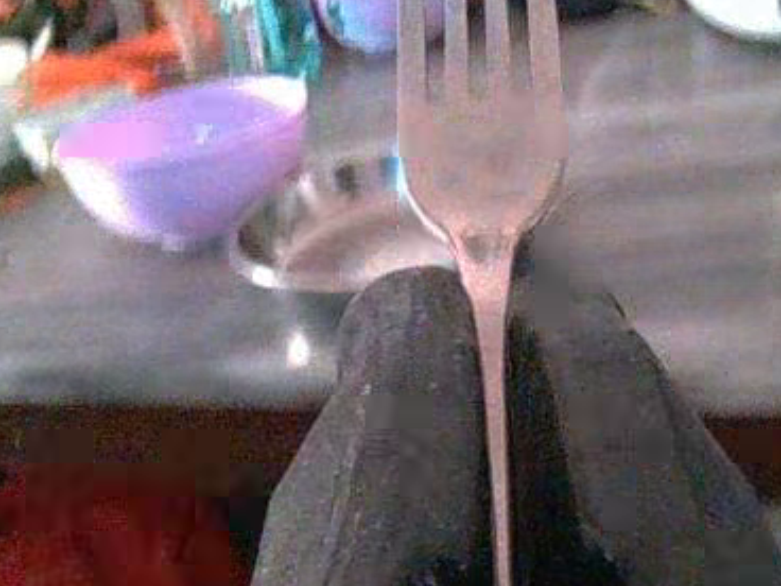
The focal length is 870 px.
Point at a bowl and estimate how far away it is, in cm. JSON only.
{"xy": [170, 166], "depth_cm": 41.4}
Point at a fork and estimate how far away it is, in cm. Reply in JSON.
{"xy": [482, 145], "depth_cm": 11.3}
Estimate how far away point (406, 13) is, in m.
0.130
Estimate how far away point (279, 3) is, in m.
0.716
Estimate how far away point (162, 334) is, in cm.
38.7
